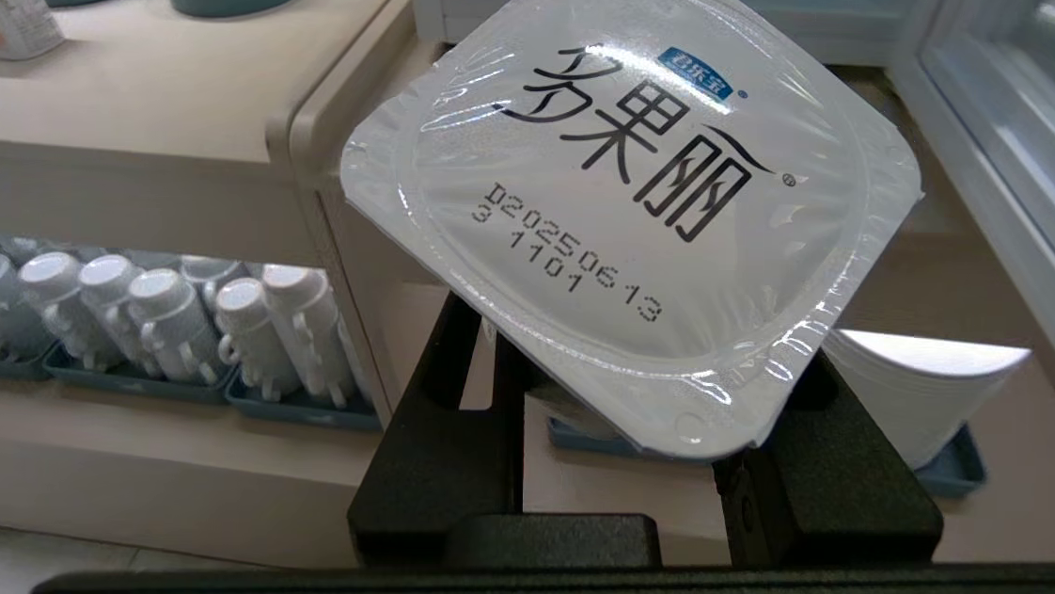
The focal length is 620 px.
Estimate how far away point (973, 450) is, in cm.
73.0
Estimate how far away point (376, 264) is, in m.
0.442
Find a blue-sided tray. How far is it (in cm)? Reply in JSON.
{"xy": [124, 378], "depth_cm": 80.2}
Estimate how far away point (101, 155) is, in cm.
39.1
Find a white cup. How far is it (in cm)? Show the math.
Pixel: (49, 275)
Edge pixels: (39, 255), (93, 370)
Apparent span = √((93 - 39)² + (370 - 255)²) = 127 px
Actual span ≈ 16.4 cm
Distance from the camera = focal length · actual span / apparent span = 620 · 16.4 / 127 = 80.1 cm
